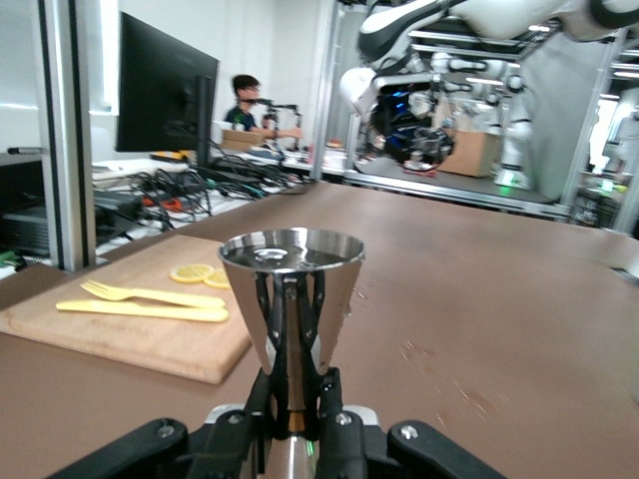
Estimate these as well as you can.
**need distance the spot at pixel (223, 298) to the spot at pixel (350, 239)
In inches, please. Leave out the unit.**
14.6

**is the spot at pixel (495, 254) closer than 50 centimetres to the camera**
No

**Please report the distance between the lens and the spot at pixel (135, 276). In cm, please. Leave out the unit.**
49.5

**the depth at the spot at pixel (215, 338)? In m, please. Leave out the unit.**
0.386

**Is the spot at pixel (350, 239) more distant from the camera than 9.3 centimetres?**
Yes

